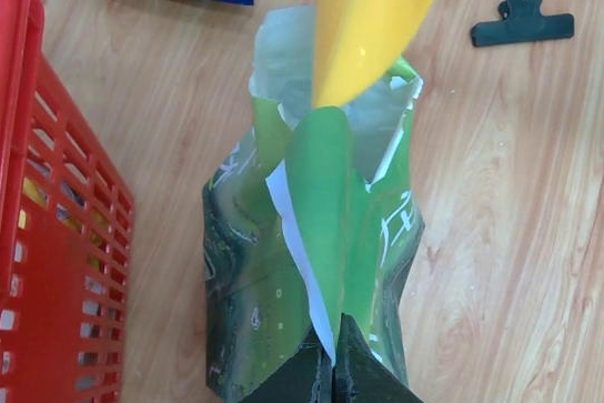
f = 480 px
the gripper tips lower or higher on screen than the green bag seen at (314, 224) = Lower
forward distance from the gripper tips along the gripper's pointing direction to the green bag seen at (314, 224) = 7 millimetres
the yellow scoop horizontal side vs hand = Right
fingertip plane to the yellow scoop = 90 millimetres
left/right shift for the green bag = 5 millimetres to the left
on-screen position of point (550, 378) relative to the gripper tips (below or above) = Below
